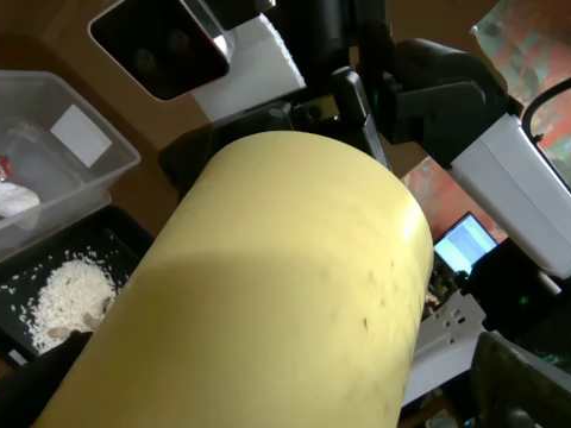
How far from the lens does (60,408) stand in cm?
6.7

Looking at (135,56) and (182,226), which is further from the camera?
(135,56)

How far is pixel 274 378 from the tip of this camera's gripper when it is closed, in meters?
0.04

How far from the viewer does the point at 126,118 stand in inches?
34.78

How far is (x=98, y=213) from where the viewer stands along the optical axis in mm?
564

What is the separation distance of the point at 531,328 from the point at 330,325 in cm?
34.8

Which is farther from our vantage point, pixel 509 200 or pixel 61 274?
pixel 61 274

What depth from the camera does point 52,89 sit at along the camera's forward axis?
0.57 meters

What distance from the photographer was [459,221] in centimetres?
216.4

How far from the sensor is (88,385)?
6.6cm

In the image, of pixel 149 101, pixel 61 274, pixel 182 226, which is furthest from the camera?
pixel 149 101

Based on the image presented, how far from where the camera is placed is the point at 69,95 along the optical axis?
1.901ft

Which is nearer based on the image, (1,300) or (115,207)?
(1,300)

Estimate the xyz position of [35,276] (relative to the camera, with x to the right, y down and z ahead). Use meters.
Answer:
(-0.291, 0.073, 0.448)

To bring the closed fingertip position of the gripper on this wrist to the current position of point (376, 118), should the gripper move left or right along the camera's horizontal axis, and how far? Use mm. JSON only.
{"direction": "right", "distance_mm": 56}

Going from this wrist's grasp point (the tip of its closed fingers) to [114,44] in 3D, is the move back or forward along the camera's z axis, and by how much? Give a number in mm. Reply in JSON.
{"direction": "forward", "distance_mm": 55}

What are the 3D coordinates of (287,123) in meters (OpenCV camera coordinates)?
(0.001, -0.037, 0.155)

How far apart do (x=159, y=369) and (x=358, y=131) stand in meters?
0.13

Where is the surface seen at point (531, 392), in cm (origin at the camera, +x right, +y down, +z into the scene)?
(4.6, 3.4, 7.1)

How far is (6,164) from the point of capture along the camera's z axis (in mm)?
499

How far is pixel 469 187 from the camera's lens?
0.899 feet

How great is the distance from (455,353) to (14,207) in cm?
50.9

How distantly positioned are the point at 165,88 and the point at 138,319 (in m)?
0.12

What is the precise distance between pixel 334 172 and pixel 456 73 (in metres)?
0.17

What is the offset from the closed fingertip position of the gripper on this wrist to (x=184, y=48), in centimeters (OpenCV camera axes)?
(-4.0, -10.0, 5.8)

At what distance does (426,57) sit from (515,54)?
2.19m

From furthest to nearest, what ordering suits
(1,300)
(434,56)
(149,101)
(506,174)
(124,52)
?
(149,101), (1,300), (506,174), (434,56), (124,52)
